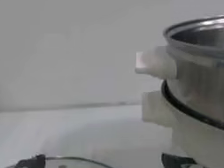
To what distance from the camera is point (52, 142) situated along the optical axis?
557 mm

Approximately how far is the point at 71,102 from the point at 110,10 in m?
0.240

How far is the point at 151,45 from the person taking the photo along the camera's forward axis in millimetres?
676

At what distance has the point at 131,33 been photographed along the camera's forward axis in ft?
2.189

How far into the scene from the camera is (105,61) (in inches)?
27.11

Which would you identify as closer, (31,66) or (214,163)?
(214,163)

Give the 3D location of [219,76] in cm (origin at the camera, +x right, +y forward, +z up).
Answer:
(9.1, 25.6, 0.6)

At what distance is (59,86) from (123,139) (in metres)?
0.234

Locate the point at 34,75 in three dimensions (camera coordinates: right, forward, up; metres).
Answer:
(-0.189, 0.699, 0.020)

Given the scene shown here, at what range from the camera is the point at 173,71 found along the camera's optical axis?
31.2 centimetres

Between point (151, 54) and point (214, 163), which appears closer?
point (214, 163)

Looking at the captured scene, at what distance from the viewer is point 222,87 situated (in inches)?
10.13

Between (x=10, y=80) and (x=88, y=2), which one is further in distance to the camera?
(x=10, y=80)

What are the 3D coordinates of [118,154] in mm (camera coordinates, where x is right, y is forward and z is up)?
(10, 509, -123)

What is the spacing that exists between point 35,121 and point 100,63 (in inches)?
7.96

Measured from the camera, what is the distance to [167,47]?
0.326 meters

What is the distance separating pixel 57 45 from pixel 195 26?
1.150 feet

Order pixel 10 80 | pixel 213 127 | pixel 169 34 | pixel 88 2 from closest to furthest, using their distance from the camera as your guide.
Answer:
pixel 213 127
pixel 169 34
pixel 88 2
pixel 10 80

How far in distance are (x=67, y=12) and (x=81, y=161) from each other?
34.0 cm

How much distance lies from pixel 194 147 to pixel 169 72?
8.1 cm

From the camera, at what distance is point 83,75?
2.293 feet

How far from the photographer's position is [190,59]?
11.04 inches

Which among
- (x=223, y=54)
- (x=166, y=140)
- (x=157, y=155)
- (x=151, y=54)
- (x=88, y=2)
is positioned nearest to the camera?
(x=223, y=54)
